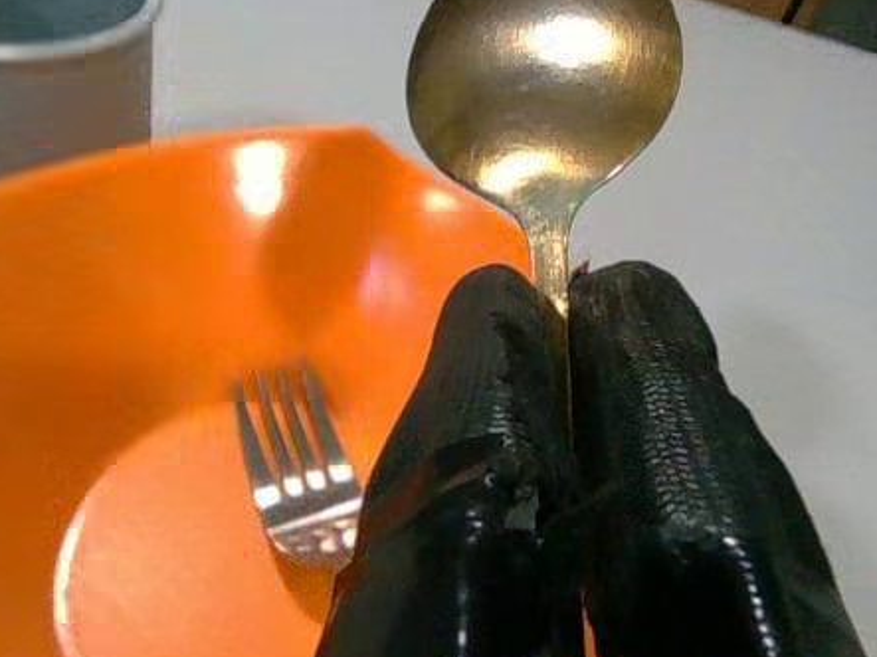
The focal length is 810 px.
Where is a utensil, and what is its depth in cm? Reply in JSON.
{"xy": [547, 50], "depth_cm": 12.0}
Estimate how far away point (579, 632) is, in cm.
6.5
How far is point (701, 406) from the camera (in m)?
0.068
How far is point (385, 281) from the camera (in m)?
0.233
